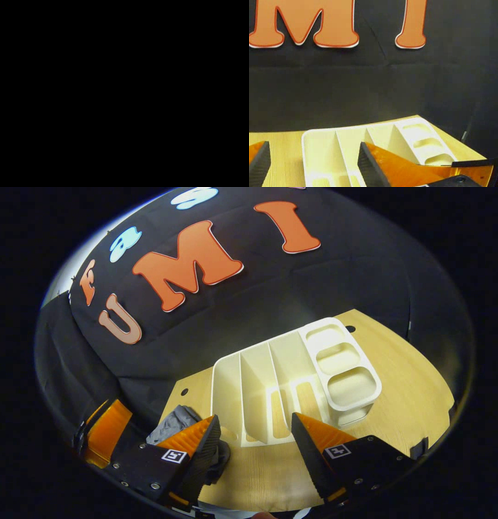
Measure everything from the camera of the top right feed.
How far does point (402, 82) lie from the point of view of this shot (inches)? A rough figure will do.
Along the camera's viewing axis, point (402, 82) is 29 in out.
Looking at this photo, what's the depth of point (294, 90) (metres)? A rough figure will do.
In camera coordinates, point (294, 90) has a depth of 0.59 m.
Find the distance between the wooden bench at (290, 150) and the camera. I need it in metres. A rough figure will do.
From the viewpoint of this photo, the wooden bench at (290, 150) is 0.58 m away.
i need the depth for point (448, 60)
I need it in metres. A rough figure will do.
Looking through the camera, point (448, 60) is about 0.82 m away.
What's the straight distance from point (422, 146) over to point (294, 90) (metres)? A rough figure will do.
Point (422, 146) and point (294, 90) are 0.45 m apart.
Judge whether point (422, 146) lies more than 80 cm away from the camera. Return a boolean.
False
